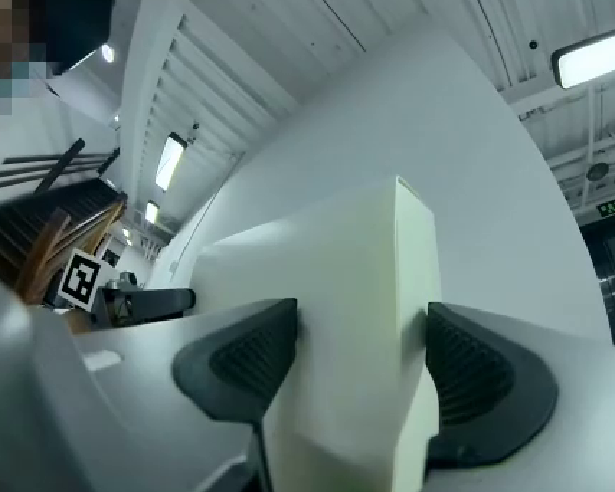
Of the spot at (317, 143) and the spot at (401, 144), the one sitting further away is the spot at (317, 143).
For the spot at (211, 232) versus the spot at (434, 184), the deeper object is the spot at (211, 232).
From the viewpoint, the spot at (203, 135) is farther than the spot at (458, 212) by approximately 1904 millimeters.
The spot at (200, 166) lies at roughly 2578 millimeters from the camera.
